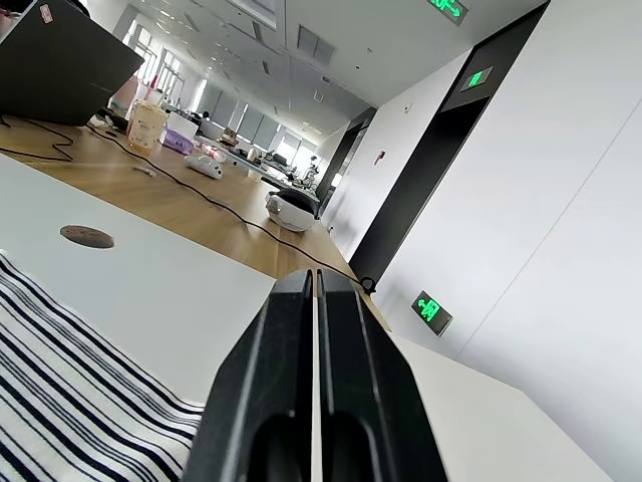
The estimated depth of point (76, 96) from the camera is 64 cm.
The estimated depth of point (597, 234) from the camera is 102 cm.
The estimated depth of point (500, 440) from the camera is 37 cm.
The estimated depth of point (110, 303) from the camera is 25 cm.
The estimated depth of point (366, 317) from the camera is 7 cm.
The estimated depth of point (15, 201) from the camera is 32 cm.
